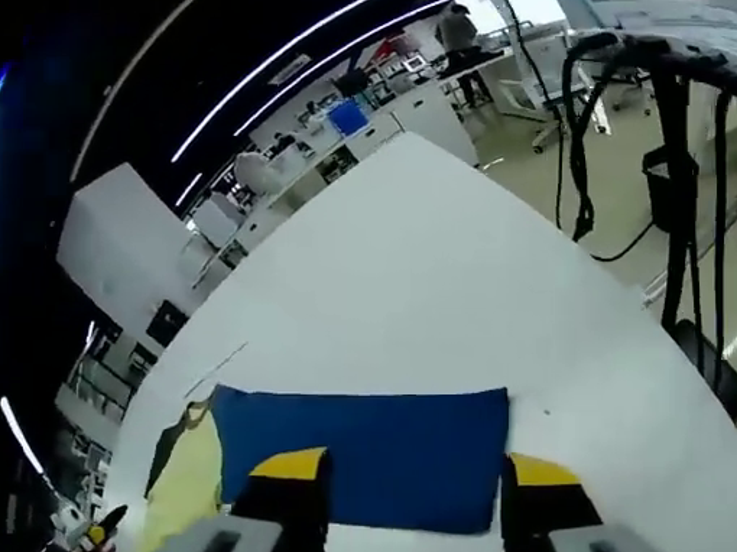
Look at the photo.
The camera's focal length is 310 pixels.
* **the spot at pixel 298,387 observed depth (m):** 0.291
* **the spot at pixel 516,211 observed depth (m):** 0.263
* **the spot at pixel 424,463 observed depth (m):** 0.152
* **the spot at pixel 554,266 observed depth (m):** 0.191
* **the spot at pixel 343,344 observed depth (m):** 0.292
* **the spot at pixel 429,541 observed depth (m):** 0.114
